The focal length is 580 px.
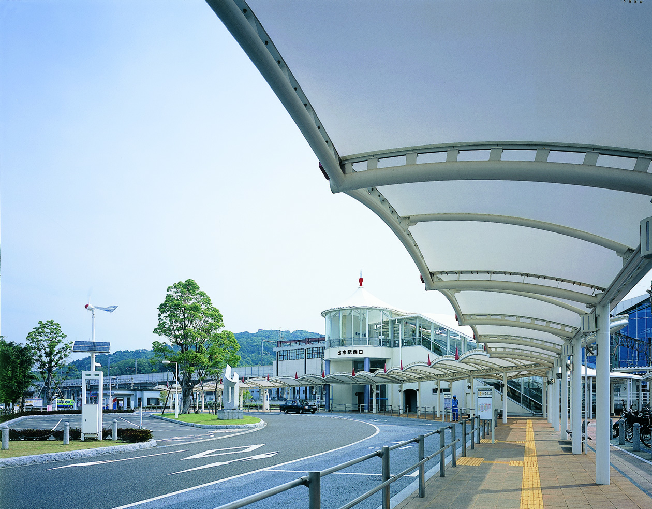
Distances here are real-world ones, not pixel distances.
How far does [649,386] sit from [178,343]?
98.4 feet

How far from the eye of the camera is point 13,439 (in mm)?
18859

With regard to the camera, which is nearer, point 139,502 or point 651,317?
point 139,502

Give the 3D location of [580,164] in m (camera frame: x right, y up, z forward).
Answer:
(2.20, 0.78, 4.98)

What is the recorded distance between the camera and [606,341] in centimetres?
984

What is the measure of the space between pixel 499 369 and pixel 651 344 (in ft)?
19.0

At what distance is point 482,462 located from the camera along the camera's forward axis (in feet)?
40.3

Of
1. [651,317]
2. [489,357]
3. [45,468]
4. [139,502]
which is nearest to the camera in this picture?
[139,502]

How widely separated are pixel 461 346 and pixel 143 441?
34.4 m

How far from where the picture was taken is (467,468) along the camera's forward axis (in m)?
11.3

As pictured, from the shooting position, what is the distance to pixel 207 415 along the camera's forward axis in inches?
1586

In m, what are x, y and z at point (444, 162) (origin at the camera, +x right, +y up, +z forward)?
(1.10, 0.85, 5.34)

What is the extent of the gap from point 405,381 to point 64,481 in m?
31.6

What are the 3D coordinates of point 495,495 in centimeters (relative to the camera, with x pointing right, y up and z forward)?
(247, -350, 840)

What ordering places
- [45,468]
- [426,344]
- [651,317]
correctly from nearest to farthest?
1. [45,468]
2. [651,317]
3. [426,344]

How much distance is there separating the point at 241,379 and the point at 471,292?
195 ft

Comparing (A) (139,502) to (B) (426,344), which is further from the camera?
(B) (426,344)

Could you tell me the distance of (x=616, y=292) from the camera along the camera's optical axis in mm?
8930

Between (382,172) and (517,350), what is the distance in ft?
52.1

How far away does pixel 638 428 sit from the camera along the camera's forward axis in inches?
638

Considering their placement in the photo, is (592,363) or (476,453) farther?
(592,363)

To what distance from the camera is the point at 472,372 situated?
26531mm

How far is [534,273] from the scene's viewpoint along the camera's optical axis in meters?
9.73
